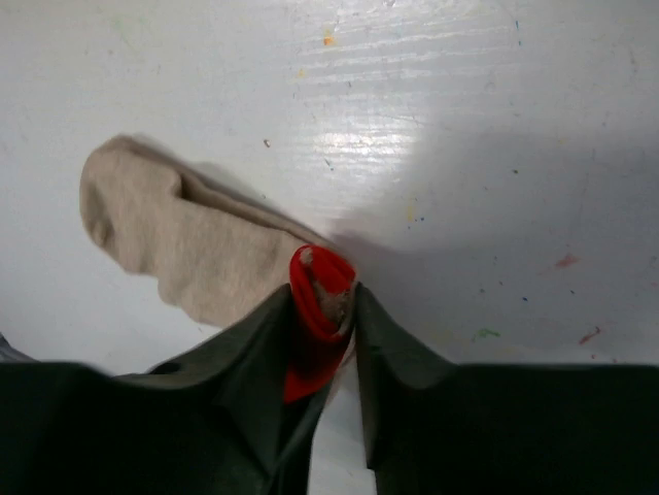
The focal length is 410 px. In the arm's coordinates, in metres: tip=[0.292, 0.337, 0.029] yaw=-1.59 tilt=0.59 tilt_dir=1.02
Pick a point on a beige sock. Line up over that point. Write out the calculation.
Beige sock: at (218, 253)
Where the gripper would land: (323, 295)
Error right in the picture ≈ -0.053 m
Error up in the picture ≈ 0.000 m
Picture right, in the arm's axes = (cos(yaw), sin(yaw)) = (cos(-1.59), sin(-1.59)) = (-0.019, -1.000)
Picture up, in the arm's axes = (-sin(yaw), cos(yaw)) = (1.000, -0.019)
Move = error right × picture right + error up × picture up = -0.053 × (-0.019, -1.000) + 0.000 × (1.000, -0.019) = (0.001, 0.053) m
New position = tip + move = (0.292, 0.337) + (0.001, 0.053) = (0.293, 0.390) m
Distance to move = √(0.001² + 0.053²) = 0.053 m
Lined up before moving (within 0.02 m)? 0.053 ≥ 0.02, so no
